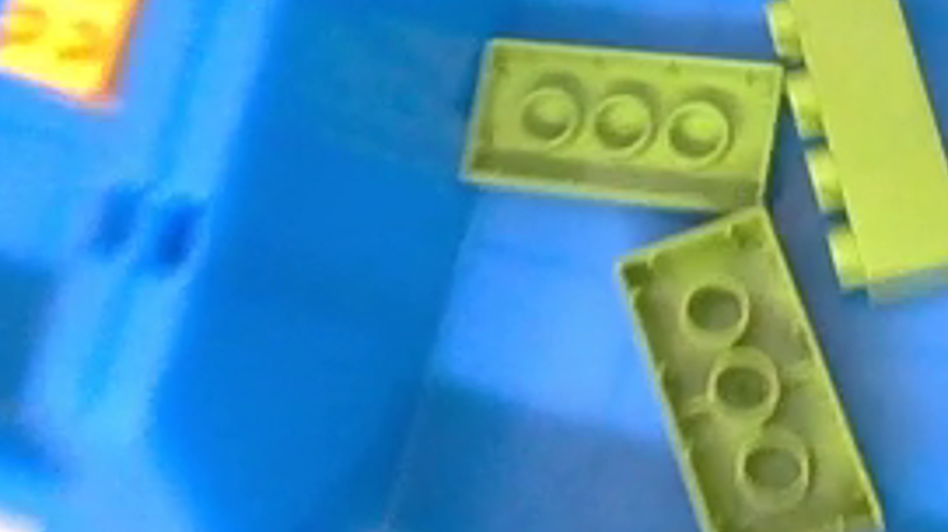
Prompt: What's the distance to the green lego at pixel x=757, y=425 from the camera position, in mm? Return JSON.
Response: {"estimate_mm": 262}

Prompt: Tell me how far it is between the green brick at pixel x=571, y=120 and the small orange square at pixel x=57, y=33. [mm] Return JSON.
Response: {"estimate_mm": 118}

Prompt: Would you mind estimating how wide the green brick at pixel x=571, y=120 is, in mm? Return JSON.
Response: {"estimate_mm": 30}

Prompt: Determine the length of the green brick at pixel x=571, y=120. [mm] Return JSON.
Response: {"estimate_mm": 63}

